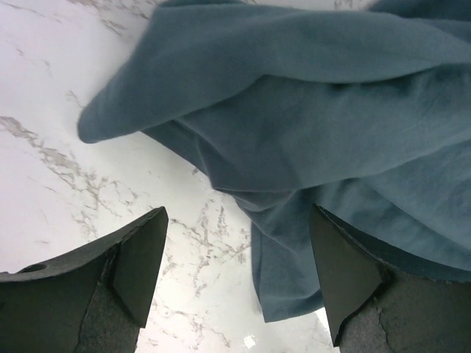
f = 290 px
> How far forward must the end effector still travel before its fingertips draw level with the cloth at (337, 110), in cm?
3.3 cm more.
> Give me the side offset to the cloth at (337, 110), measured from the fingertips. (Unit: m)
Roughly 0.049 m to the right for the cloth at (337, 110).
